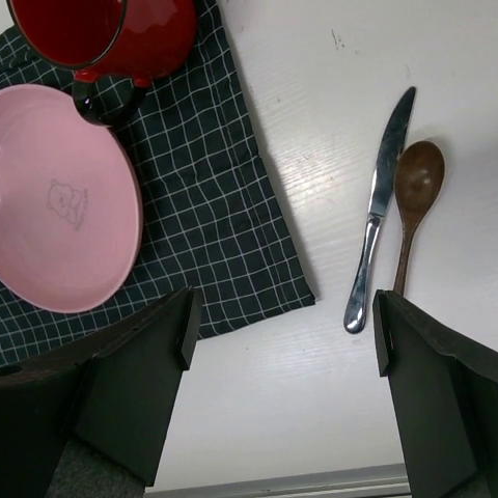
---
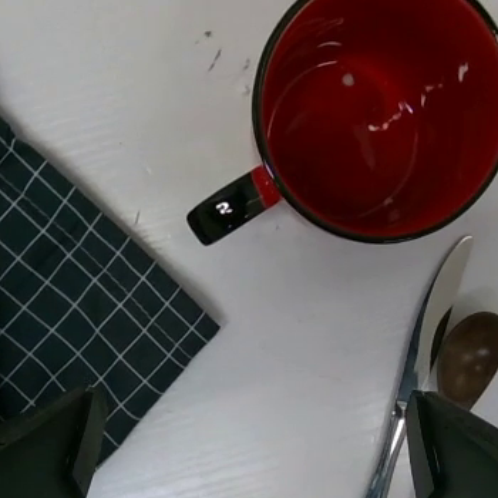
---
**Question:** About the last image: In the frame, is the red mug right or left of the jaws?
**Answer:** Right.

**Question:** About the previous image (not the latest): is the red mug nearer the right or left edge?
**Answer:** Left.

